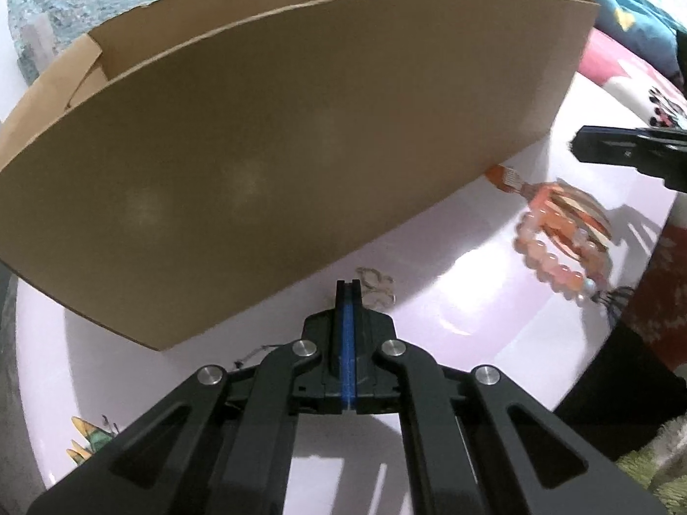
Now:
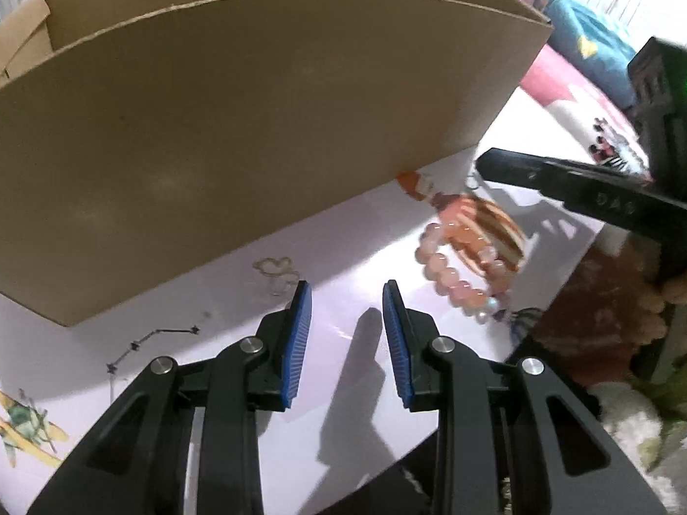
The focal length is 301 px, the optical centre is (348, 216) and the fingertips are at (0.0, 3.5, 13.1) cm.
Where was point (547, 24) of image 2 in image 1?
[593, 1]
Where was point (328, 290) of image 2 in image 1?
[437, 288]
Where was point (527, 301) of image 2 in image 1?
[620, 280]
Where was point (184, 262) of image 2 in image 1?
[279, 277]
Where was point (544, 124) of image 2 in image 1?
[606, 102]
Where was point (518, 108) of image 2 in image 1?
[579, 90]
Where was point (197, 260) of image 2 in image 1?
[296, 274]
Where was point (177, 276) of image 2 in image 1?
[279, 291]
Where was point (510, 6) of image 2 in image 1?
out of view
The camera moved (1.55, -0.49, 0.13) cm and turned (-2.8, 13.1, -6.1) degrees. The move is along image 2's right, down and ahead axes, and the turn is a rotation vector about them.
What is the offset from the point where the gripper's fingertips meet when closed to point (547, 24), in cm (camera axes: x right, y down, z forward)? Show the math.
In image 1: (593, 1)
Lens distortion: too large to triangulate
Depth by eye ≈ 12.7 cm
Right of the camera ≈ 12.4 cm
Down from the camera ≈ -11.9 cm
From the fingertips = (right, down, depth) - fingertips = (12.4, -11.9, 12.7) - (0.0, 3.5, 13.1) = (12.4, -15.4, -0.4) cm
Between the fingers? no
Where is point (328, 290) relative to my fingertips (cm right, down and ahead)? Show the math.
In image 1: (437, 288)
Lens distortion: too large to triangulate
Depth by eye ≈ 13.6 cm
Right of the camera = (x - centre x) * depth / focal length = (328 - 348) * 13.6 / 301 = -0.9 cm
Down from the camera = (y - centre y) * depth / focal length = (290 - 216) * 13.6 / 301 = 3.3 cm
From the fingertips = (right, down, depth) - fingertips = (-0.9, 3.3, 13.6) - (0.0, 3.5, 13.1) = (-0.9, -0.2, 0.5) cm
Between the fingers? maybe
